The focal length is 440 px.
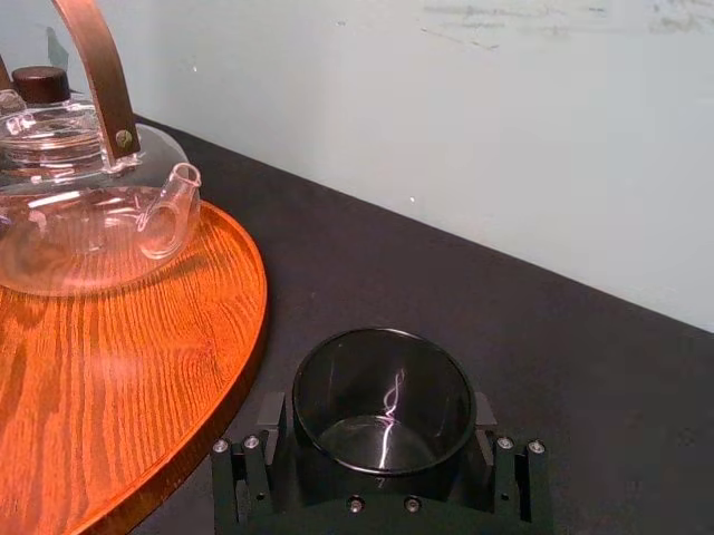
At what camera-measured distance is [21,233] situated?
0.243 meters

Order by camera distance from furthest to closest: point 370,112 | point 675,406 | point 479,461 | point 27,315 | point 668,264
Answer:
point 370,112 → point 668,264 → point 27,315 → point 675,406 → point 479,461

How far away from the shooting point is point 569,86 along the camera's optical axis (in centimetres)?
28.0

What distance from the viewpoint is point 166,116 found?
1.840 feet

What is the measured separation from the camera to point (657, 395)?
239 millimetres

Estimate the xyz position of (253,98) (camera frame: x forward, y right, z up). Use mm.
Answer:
(454, -110, 183)

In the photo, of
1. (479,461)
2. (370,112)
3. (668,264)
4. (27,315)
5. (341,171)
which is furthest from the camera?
(341,171)

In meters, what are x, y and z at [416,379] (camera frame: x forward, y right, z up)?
(0.189, 0.025, -0.045)

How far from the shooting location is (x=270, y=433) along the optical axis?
15.8cm

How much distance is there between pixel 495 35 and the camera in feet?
0.959

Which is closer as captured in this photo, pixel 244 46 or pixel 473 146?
pixel 473 146

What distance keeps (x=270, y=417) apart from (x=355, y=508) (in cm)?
5.5

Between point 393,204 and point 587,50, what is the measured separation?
0.629 feet

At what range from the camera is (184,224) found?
0.896 ft

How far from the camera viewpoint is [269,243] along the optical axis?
345mm

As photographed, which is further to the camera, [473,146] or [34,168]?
[473,146]

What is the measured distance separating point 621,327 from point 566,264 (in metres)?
0.065

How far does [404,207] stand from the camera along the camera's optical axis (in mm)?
400

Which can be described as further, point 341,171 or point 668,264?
point 341,171

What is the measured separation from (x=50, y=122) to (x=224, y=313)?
0.489ft

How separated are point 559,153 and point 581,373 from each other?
150 millimetres

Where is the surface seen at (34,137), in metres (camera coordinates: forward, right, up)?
(0.243, -0.182, 0.077)

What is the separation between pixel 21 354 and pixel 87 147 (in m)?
0.119
